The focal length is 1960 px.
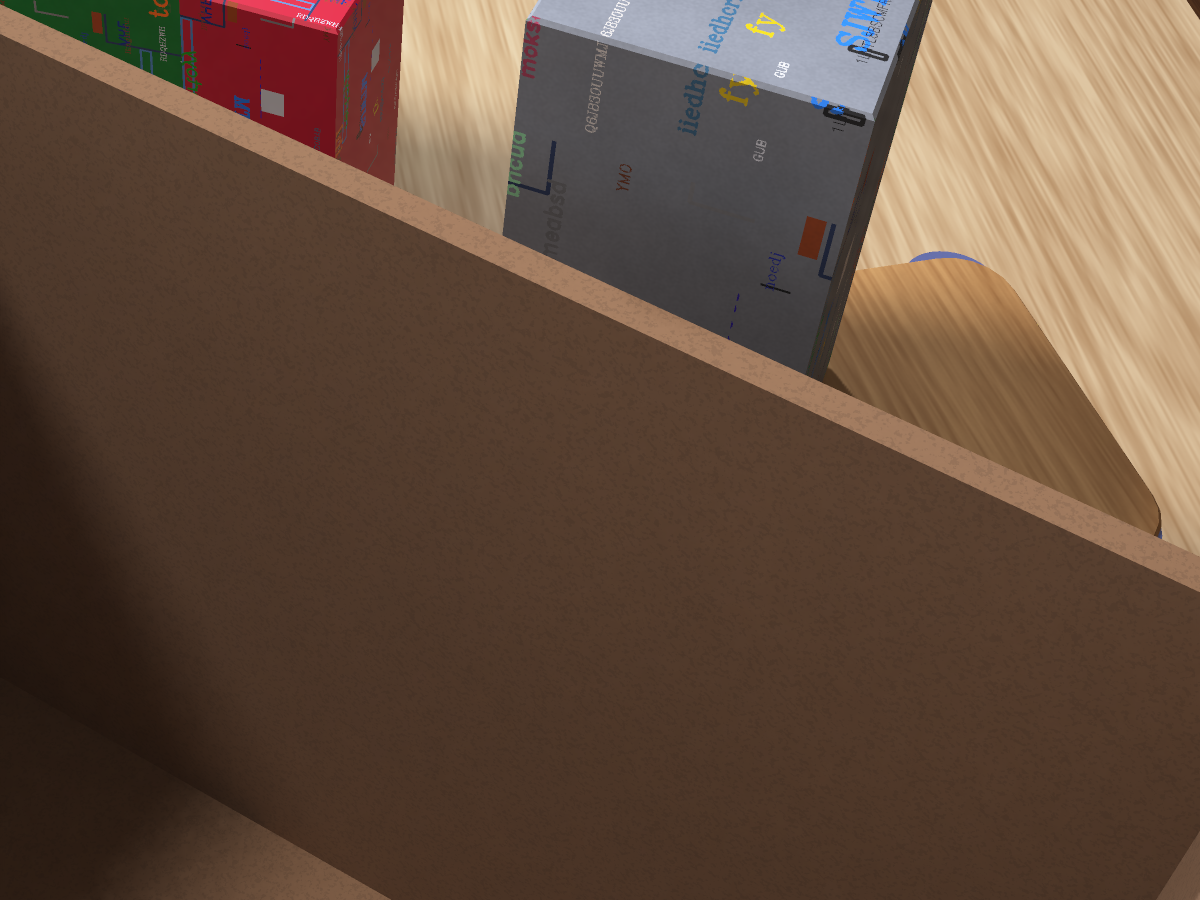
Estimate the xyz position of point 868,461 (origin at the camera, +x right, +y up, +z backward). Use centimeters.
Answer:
(4.3, -0.2, -31.3)

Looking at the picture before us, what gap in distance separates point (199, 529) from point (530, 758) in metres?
0.09

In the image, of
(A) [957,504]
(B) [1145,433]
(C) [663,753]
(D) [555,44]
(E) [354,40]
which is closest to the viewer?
(A) [957,504]

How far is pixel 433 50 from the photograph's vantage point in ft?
2.40

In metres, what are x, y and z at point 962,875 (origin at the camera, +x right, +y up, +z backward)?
(0.068, -0.080, -0.368)

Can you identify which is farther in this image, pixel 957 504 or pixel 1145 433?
pixel 1145 433

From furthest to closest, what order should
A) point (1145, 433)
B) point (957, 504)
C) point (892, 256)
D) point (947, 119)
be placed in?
point (947, 119) > point (892, 256) > point (1145, 433) > point (957, 504)

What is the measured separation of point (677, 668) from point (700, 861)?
58mm

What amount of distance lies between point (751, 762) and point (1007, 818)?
2.04 inches

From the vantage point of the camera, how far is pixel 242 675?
1.490ft

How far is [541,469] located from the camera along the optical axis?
35.4 centimetres

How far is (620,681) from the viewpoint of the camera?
38.3 centimetres

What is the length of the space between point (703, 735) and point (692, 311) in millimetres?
82

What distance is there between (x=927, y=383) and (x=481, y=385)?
0.19m

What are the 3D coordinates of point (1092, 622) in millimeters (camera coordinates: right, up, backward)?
(78, -27, -311)

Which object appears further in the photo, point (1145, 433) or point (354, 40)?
point (1145, 433)

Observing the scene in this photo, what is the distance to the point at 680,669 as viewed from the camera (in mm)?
371

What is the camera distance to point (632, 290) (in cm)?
37.2

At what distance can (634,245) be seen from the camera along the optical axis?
1.194ft

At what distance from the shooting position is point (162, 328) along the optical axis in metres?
0.39

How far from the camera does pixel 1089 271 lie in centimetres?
69.0

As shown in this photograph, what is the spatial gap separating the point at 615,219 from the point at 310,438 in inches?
2.96

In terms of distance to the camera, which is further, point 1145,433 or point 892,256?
point 892,256
